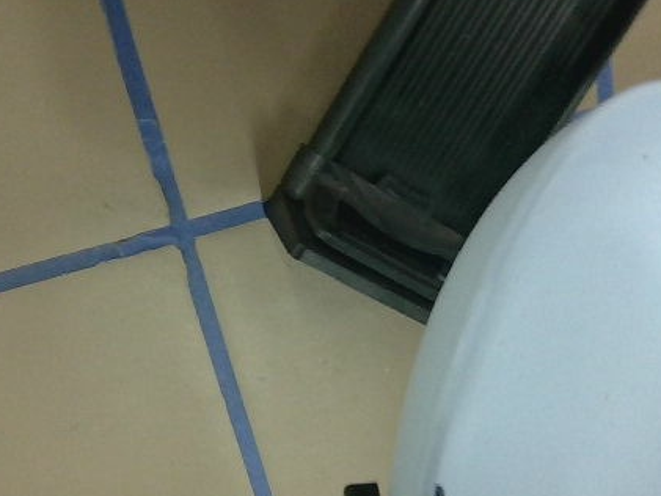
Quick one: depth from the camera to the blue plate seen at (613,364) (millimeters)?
Around 203mm.

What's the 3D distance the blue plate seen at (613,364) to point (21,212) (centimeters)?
That's roughly 27.2cm.

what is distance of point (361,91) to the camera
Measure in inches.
Estimated at 13.7in.

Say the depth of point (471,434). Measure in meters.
Roughly 0.176m.

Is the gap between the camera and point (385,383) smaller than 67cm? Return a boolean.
true

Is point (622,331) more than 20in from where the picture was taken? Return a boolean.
false

